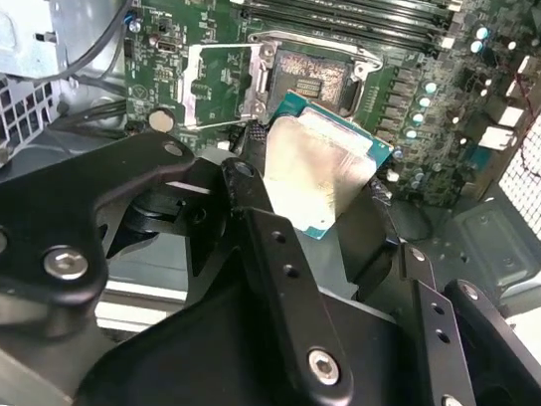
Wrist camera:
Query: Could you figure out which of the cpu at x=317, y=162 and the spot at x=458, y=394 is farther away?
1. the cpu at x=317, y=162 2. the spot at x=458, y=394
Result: 1
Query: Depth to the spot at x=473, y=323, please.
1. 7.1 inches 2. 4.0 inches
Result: 2
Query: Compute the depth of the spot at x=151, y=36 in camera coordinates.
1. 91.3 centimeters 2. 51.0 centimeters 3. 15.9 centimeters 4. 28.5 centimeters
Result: 4
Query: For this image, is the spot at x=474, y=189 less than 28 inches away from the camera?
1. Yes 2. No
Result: 1
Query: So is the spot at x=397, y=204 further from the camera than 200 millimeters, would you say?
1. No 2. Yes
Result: 2
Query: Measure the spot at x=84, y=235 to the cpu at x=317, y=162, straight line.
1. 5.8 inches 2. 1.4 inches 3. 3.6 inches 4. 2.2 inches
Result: 3
